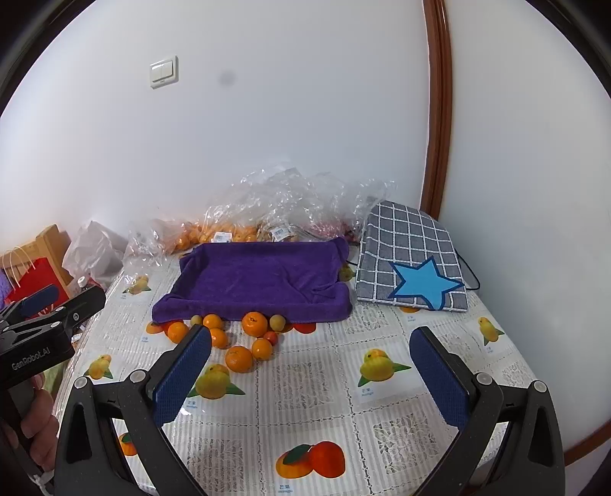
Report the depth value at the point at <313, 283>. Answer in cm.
47.7 cm.
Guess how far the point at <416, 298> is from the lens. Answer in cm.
40.7 cm.
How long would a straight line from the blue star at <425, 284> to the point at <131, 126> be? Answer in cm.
90.3 cm.
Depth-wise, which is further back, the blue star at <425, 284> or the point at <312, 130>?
The point at <312, 130>.
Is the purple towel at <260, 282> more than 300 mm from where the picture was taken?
Yes.
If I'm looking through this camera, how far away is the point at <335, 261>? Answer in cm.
49.1 cm.
